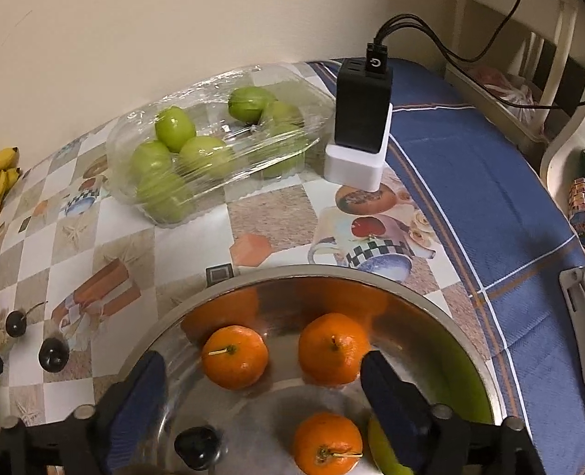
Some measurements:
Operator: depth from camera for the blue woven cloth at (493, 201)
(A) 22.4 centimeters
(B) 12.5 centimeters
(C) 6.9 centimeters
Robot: A
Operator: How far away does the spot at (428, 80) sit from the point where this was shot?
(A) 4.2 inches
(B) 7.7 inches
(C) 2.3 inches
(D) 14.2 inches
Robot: D
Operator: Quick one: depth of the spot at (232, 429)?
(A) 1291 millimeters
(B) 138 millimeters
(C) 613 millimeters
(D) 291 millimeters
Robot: B
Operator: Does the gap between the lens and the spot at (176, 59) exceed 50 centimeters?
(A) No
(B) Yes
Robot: A
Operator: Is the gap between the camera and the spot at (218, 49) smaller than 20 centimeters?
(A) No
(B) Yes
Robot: A
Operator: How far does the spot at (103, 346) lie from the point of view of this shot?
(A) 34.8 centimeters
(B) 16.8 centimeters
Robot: B
